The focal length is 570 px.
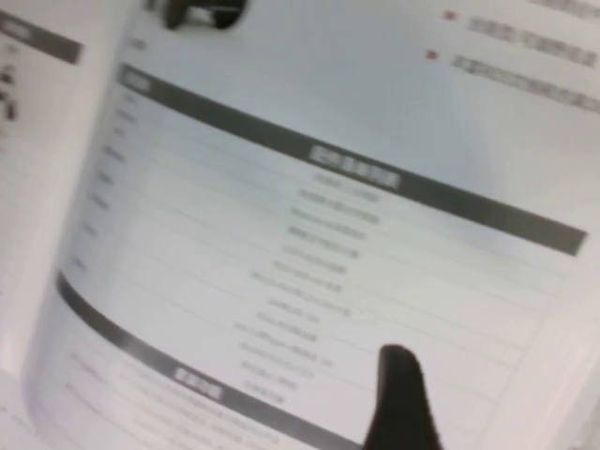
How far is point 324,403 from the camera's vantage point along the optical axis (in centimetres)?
18.7

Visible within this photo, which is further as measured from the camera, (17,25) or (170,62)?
(17,25)

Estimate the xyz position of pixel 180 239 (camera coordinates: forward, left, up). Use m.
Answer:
(0.200, 0.041, -0.001)

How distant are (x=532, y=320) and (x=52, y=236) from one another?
19.3 centimetres

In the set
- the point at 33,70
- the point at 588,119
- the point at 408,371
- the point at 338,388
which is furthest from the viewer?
the point at 33,70

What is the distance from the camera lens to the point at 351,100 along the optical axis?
171 millimetres

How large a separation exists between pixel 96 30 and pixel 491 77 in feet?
0.508

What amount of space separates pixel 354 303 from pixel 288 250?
0.089 feet

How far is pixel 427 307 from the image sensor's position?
171 millimetres

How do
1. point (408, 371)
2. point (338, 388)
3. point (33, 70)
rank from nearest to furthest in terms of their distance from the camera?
1. point (408, 371)
2. point (338, 388)
3. point (33, 70)

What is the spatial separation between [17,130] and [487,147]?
0.649 feet

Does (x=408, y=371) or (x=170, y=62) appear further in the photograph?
(x=170, y=62)

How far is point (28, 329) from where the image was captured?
256 millimetres

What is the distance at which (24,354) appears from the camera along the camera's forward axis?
259 millimetres

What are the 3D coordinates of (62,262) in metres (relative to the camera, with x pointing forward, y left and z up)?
(0.242, 0.100, -0.011)

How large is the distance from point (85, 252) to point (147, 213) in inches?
1.58

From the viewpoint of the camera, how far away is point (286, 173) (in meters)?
0.181

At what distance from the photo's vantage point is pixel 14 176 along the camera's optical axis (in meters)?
0.252

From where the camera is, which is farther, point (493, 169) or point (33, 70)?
point (33, 70)

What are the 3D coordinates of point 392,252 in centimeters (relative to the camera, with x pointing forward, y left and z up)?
(17.3, -2.9, -0.5)

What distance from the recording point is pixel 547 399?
0.163 metres

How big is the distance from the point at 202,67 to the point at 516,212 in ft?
0.363

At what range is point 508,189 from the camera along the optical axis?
6.27 inches
